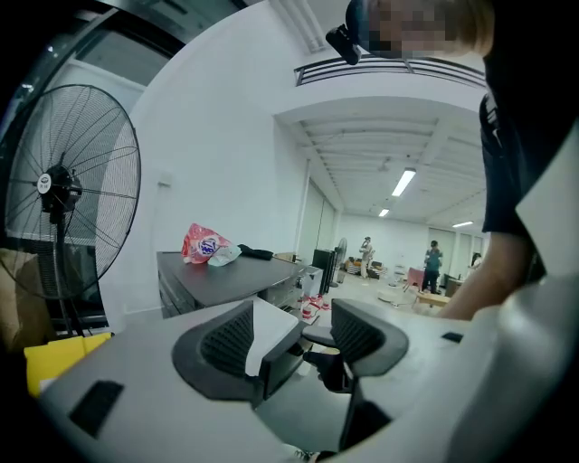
### I want to know how far the point at [275, 232] is from the camera. In centimeters, please.
Roughly 185 cm.

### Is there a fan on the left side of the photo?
Yes, a large black one.

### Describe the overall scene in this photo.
This is a wide fisheye view of a large white room, with dark gripper jaws at the bottom centre and a grey surface beyond them. A big black fan stands on the left, and a person in dark clothing leans in on the right with their face blurred. More people and assorted items can be seen in the background under ceiling lights.

### Say the depth of the point at [377, 279]. In centimeters, please.
Roughly 433 cm.

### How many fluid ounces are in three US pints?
Three US pints equal 48 US fluid ounces.

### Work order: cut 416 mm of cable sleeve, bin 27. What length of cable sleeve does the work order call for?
416 mm

### Give me the range from the camera to the point at [358, 175]. In centimeters, please.
Roughly 297 cm.

### How far away does the point at [282, 290] sit from the point where this was shot? In centimeters, please.
Roughly 51 cm.

